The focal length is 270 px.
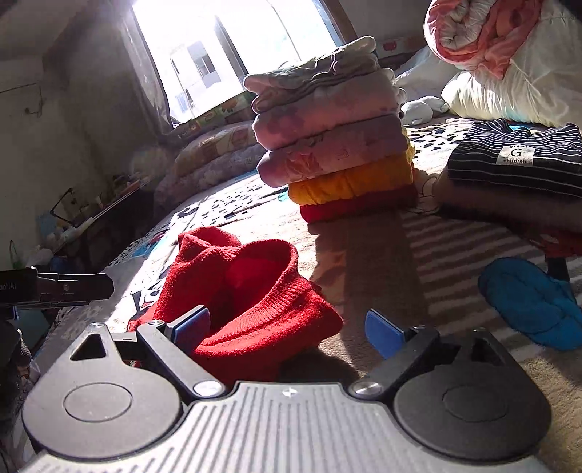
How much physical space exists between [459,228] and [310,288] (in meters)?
0.215

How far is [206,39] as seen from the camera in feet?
4.646

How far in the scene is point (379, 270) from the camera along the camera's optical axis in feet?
0.950

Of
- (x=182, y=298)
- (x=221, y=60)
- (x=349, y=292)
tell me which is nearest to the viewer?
(x=182, y=298)

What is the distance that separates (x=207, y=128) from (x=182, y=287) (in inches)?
65.72

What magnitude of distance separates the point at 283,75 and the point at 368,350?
366mm

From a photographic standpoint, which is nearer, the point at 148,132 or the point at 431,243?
the point at 431,243

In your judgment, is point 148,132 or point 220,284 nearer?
point 220,284

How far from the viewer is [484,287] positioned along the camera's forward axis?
7.77 inches

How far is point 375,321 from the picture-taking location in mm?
121

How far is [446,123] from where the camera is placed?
689 mm

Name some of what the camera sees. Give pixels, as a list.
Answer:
- sweater (254, 302)

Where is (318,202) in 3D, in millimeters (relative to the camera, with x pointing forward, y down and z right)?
(417, -67, 47)

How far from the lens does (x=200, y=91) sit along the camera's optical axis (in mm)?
1603

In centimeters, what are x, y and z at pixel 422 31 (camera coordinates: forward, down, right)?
(111.2, -131.3, 82.9)

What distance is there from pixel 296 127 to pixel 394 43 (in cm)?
147.0

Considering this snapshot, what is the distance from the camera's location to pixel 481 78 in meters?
0.509

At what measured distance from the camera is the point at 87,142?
5.803 ft
